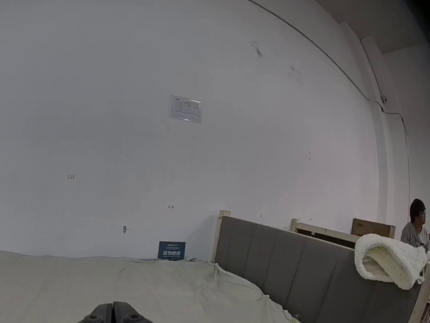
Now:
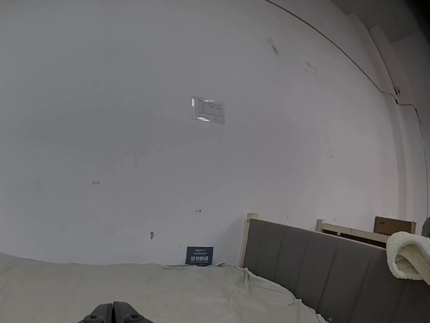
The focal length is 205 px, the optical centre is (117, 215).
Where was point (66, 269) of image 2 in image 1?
[40, 261]
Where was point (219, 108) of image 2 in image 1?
[196, 107]
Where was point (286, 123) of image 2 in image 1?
[263, 124]
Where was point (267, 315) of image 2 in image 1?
[232, 309]
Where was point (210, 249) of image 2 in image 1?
[182, 244]
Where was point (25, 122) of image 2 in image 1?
[4, 115]
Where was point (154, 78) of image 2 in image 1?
[133, 76]
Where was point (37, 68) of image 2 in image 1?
[19, 62]
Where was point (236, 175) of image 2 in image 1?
[209, 173]
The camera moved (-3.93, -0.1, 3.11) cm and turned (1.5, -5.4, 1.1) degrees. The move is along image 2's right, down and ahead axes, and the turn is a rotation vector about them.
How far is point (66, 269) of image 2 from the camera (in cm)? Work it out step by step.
Match in image 1: (40, 261)
Lens distortion: small
Without the rotation = (40, 261) rotated by (-1.5, 5.4, -1.1) degrees = (62, 266)
Shift in x = 62 - 66 = -4 px, too small to triangulate
Depth by eye ≈ 100.8 cm
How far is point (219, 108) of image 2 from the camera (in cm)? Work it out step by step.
Match in image 1: (196, 107)
Lens distortion: too large to triangulate
Depth by eye ≈ 106.8 cm
